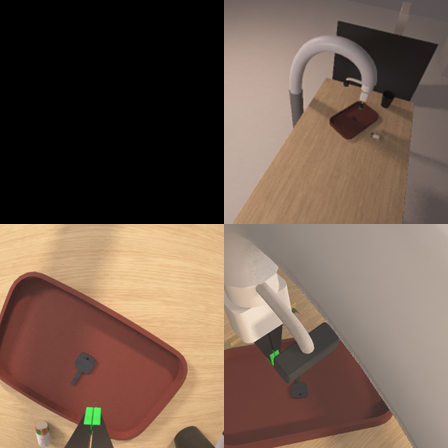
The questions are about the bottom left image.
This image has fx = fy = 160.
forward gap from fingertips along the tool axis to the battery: 2.4 inches
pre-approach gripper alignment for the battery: left: 3.9 inches, down: 4.3 inches
